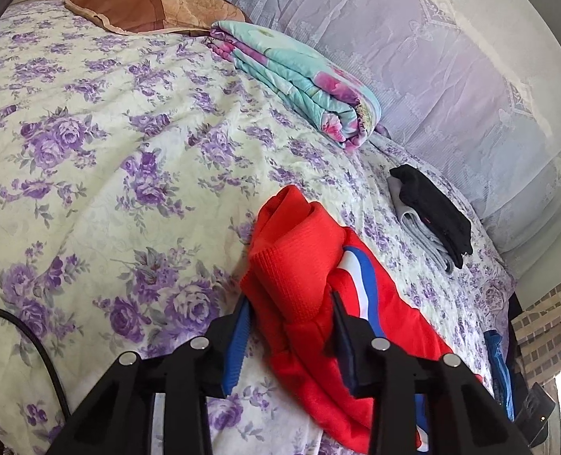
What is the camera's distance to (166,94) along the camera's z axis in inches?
8.47

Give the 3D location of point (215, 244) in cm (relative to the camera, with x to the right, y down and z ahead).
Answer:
(-3.9, 1.0, 14.4)

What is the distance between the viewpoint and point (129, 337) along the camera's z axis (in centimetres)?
8.3

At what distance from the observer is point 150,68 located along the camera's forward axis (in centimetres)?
22.7

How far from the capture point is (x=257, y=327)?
4.77 inches

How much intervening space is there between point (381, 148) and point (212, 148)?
0.665 meters

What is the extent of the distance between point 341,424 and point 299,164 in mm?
270

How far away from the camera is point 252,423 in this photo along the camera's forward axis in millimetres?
87

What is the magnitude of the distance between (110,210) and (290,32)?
0.901 m

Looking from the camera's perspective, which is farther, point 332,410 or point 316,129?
point 316,129

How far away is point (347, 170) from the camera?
38.1 cm

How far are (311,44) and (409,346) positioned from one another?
905mm

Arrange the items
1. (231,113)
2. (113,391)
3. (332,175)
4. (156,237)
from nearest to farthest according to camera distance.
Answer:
(113,391)
(156,237)
(231,113)
(332,175)

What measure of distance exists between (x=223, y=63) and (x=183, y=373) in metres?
0.517

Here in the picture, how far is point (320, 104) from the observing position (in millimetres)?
436

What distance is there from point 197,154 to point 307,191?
124 mm

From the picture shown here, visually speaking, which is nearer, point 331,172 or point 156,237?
point 156,237

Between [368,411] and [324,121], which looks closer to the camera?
[368,411]

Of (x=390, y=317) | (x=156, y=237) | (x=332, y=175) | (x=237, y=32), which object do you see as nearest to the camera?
(x=156, y=237)

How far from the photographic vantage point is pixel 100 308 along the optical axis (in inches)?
3.16

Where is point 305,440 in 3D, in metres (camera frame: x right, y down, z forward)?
(0.013, 0.119, 0.097)

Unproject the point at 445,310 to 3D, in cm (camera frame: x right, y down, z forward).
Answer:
(31.2, 15.4, 36.3)

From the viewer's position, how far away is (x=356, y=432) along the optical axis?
0.334 ft
